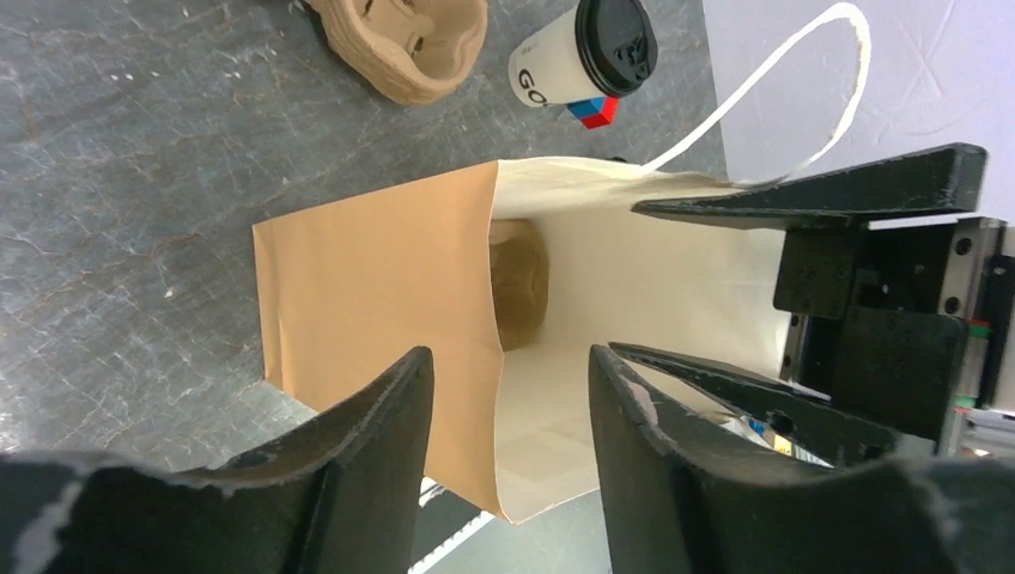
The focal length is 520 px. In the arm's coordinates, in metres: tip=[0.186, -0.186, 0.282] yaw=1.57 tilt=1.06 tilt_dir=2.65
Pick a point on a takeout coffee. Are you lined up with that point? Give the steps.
Takeout coffee: pixel (572, 57)
Spot straight below the gripper: (364, 331)
Error right in the image ≈ 0.218 m
Error up in the image ≈ 0.207 m
Image right, in the arm's axes = (cos(yaw), sin(yaw)) = (cos(1.57), sin(1.57)) = (0.001, 1.000)
Image up, in the arm's axes = (-sin(yaw), cos(yaw)) = (-1.000, 0.001)
Move = error right × image right + error up × image up = 0.218 × (0.001, 1.000) + 0.207 × (-1.000, 0.001) = (-0.207, 0.218) m
New position = tip + move = (0.186, -0.186) + (-0.207, 0.218) = (-0.021, 0.032) m
Distance to move = √((-0.207)² + 0.218²) = 0.301 m
Lined up (within 0.02 m)? 0.301 ≥ 0.02, so no
